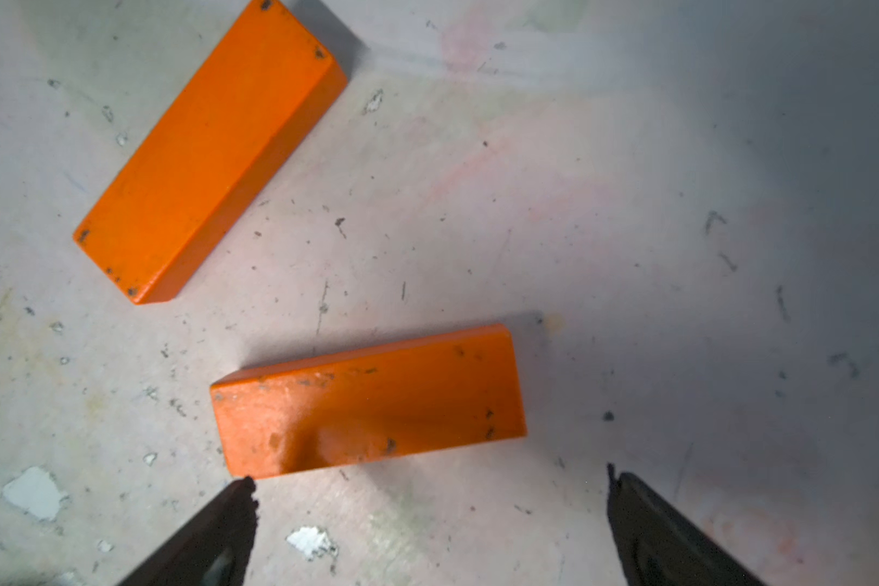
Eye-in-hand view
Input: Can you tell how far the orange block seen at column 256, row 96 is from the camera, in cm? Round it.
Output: It's 10 centimeters away.
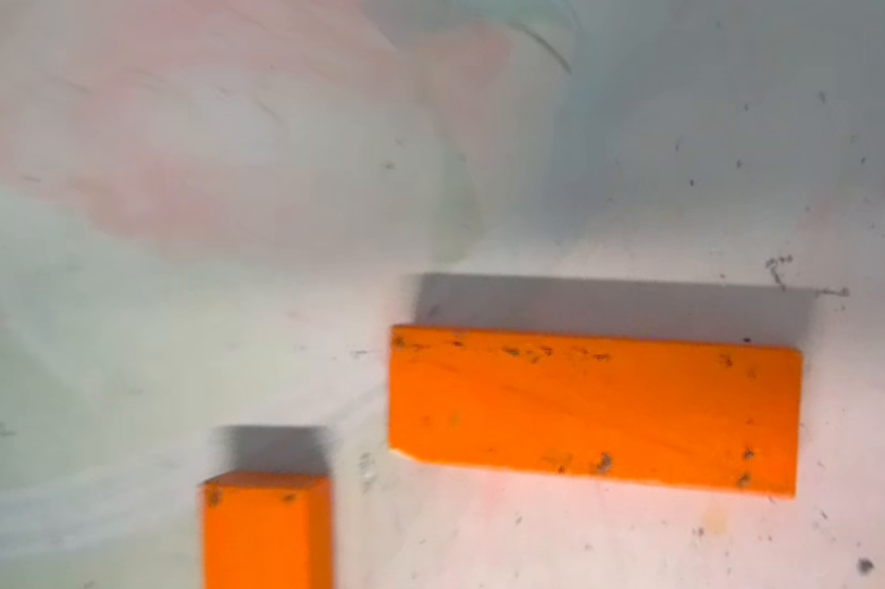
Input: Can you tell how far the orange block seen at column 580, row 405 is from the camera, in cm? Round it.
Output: It's 16 centimeters away.
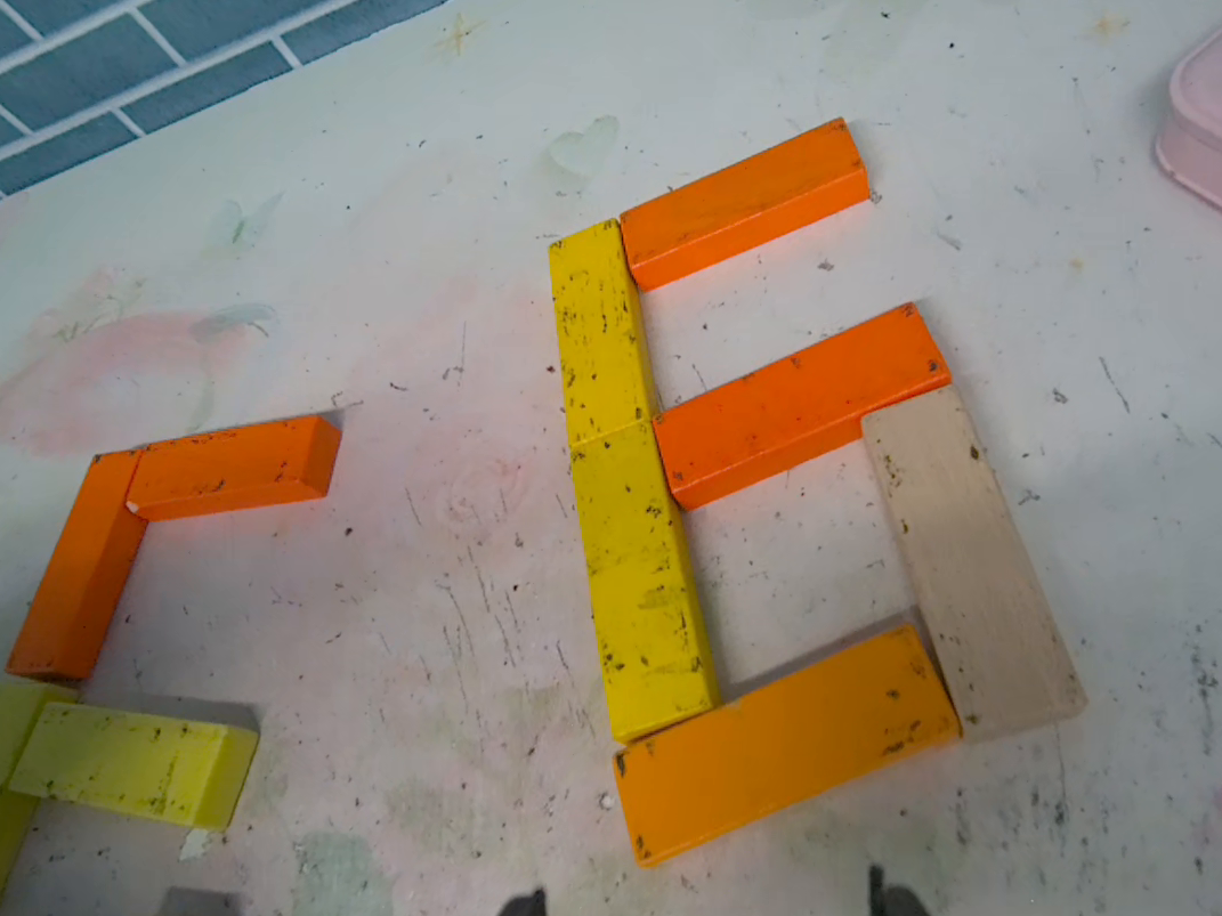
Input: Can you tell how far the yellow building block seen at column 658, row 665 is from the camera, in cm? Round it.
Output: It's 22 centimeters away.
